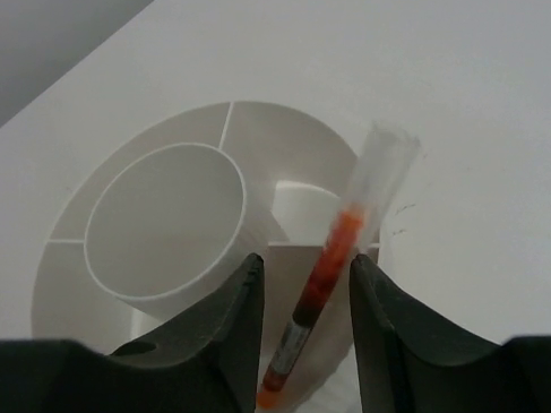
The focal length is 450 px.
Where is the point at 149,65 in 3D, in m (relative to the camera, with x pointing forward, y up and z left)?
(0.401, 0.126, 0.111)

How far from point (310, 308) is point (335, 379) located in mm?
24

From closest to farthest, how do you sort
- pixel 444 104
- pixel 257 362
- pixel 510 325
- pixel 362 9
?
1. pixel 257 362
2. pixel 510 325
3. pixel 444 104
4. pixel 362 9

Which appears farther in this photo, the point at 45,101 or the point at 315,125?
the point at 45,101

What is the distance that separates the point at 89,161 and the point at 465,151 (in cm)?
27.9

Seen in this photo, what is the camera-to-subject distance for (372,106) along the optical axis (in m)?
0.303

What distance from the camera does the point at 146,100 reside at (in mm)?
378

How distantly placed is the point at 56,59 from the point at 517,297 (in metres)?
0.510

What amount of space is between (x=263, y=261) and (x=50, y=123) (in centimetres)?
33.2

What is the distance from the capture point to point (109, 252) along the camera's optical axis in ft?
0.551

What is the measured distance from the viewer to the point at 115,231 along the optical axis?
17.3cm

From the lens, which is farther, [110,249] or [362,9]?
[362,9]

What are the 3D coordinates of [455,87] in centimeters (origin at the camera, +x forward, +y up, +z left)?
(29.0, 8.1, -12.2)

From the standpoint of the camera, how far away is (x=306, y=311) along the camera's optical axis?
15.3cm

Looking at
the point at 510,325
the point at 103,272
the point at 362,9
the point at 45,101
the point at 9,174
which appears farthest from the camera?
the point at 45,101

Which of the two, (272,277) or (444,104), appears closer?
(272,277)

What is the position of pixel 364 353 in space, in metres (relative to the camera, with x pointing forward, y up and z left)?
(0.112, -0.037, -0.023)

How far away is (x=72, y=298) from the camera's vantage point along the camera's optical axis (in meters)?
0.208

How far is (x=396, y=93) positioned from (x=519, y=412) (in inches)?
11.43

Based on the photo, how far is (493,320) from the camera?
0.213 meters

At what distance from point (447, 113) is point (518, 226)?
0.295 ft

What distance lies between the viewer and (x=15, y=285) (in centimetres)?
32.0

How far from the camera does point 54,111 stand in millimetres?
409
